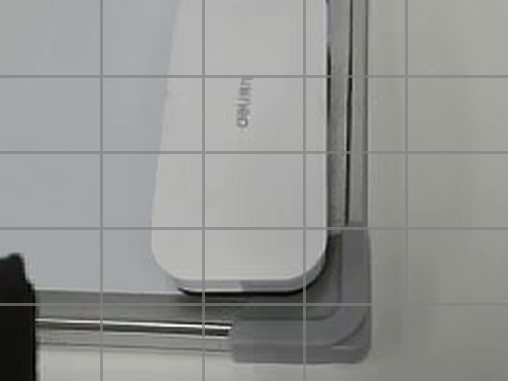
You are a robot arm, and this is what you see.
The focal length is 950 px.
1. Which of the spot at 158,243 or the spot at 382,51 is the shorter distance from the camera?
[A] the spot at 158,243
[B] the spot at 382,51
[A]
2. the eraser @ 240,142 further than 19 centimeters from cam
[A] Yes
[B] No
[A]
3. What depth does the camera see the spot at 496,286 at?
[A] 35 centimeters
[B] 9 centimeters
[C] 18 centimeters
[A]
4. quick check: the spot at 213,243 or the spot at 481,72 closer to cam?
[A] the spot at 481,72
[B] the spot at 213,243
[B]
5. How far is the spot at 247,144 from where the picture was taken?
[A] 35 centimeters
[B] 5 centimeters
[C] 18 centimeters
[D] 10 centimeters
[A]
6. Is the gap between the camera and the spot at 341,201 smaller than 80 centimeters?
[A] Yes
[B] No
[A]
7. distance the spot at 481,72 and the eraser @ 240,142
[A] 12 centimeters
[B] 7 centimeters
[A]
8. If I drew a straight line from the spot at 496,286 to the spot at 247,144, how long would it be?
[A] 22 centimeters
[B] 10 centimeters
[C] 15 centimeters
[B]
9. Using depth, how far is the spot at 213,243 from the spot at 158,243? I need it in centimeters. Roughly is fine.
2 centimeters
